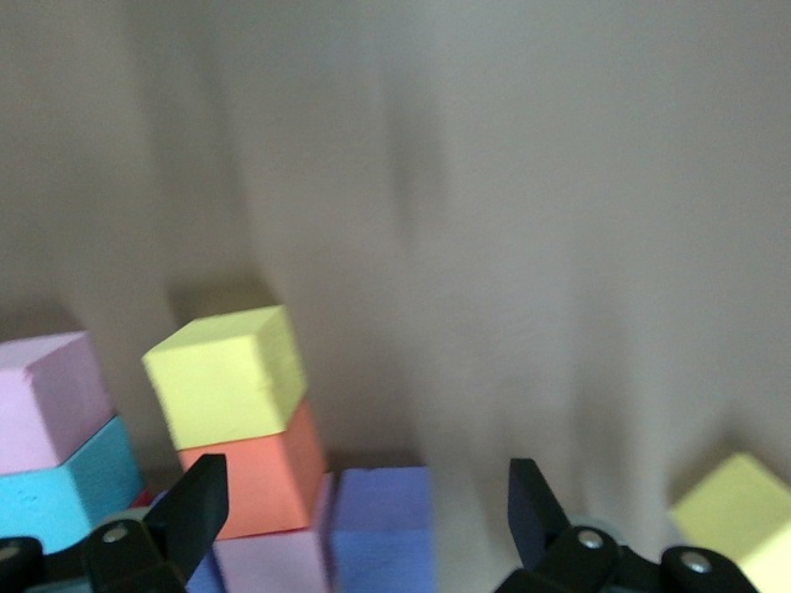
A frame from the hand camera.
Input: Relative to the yellow block at (226, 376), is a rightward gripper move in the camera view a move toward or away from it? Format: JSON
Output: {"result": "away from"}
Input: To close up the packing gap between the gripper and the yellow block at (226, 376), which direction should the yellow block at (226, 376) be pushed, as seen from the camera, left or right? Format: JSON
Output: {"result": "right"}
Input: Which way could the orange block at (276, 470) slide in the image and risk hitting the pink block at (56, 404), left or right? Format: JSON
Output: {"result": "left"}
Input: Pulling the orange block at (276, 470) to centre it in the picture: is the leading edge its left or right side? Format: JSON
Output: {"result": "right"}
Input: Which half, top or bottom, does the pink block at (56, 404) occupy after the frame is given a three-quarter turn clockwise? Format: JSON
Output: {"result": "bottom"}
